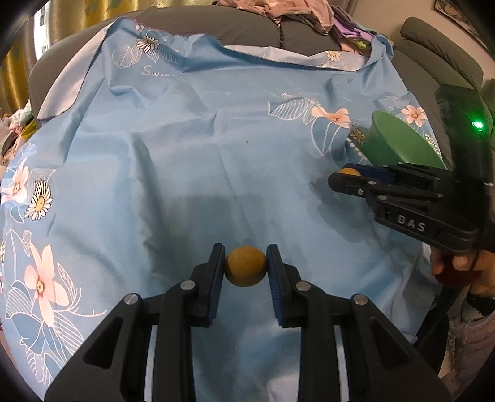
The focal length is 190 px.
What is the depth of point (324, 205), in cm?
20.4
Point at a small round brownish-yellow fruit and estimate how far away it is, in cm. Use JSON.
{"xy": [245, 266], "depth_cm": 10.1}
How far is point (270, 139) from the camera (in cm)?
25.1
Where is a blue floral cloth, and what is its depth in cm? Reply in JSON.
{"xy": [192, 148], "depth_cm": 21.7}
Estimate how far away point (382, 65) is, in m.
0.472
